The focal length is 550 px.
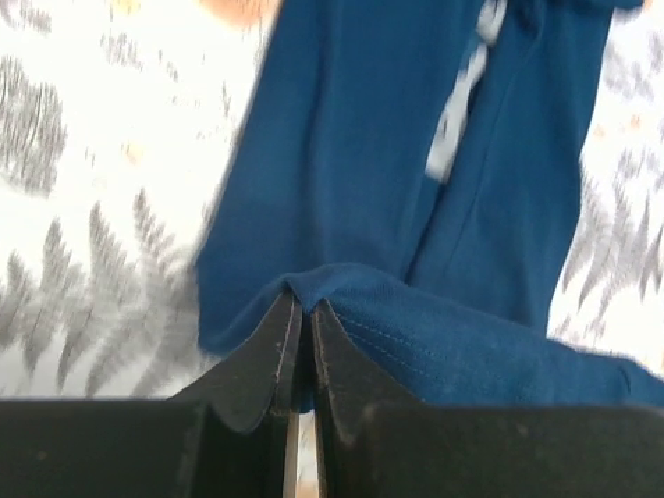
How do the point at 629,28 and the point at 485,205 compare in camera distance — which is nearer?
the point at 485,205

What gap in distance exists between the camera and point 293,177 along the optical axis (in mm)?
264

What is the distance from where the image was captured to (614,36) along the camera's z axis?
39.3 centimetres

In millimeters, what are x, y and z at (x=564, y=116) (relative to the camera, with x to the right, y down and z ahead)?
(149, -85, 353)

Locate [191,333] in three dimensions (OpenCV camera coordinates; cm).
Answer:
(-6.3, 3.8, 24.3)

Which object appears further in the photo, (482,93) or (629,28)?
(629,28)

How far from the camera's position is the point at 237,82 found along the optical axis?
0.26 metres

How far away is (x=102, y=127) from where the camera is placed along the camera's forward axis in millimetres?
229

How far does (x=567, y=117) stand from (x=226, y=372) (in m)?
0.33

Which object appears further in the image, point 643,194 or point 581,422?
point 643,194

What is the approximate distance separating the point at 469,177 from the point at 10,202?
232mm

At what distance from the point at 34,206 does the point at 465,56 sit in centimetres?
24.5

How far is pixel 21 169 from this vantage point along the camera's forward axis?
0.701ft

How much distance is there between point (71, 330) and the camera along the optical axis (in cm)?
22.0

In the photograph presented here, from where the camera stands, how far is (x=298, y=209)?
0.26 m

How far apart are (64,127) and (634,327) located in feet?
1.24

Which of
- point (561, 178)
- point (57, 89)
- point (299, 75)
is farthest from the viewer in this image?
point (561, 178)

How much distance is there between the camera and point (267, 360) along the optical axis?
0.10 metres

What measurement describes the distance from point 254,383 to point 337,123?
0.680 ft

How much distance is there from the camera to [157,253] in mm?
238

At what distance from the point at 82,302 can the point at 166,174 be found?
66 millimetres

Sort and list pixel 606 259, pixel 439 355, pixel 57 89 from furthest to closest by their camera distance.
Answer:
1. pixel 606 259
2. pixel 57 89
3. pixel 439 355

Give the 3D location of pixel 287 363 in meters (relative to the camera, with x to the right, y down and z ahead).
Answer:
(-0.008, 0.020, 0.096)
